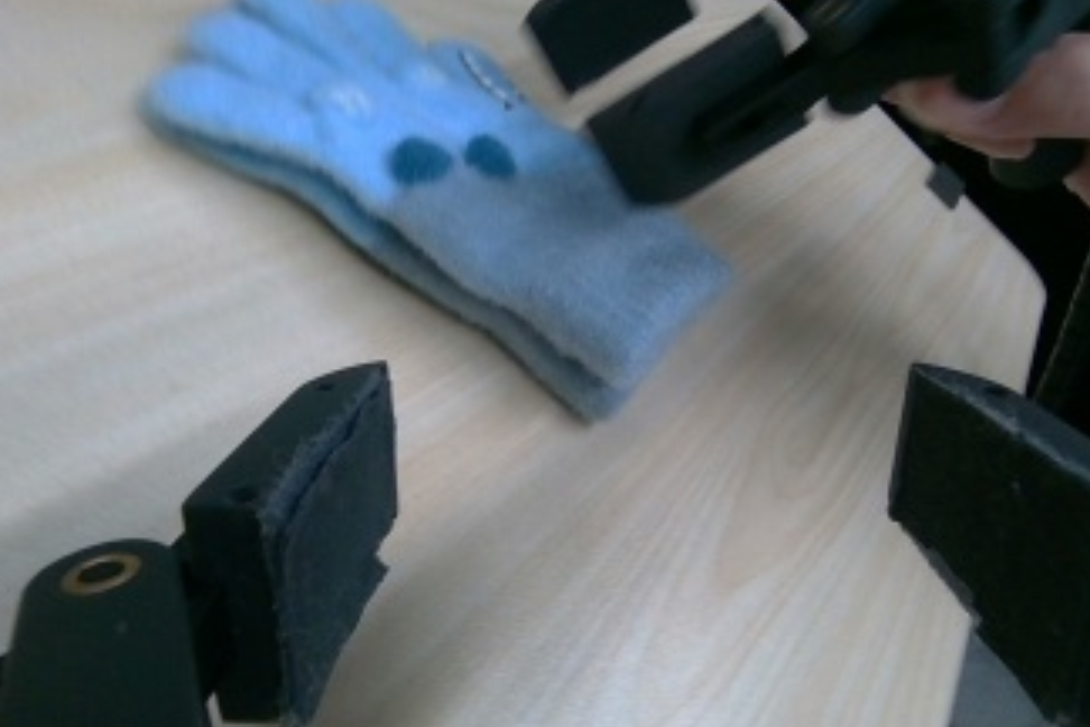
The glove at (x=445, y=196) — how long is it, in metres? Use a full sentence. Physically, the glove at (x=445, y=196) is about 0.131 m in length.
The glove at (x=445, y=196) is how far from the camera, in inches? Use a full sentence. The camera is separated from the glove at (x=445, y=196) by 6.3 in.
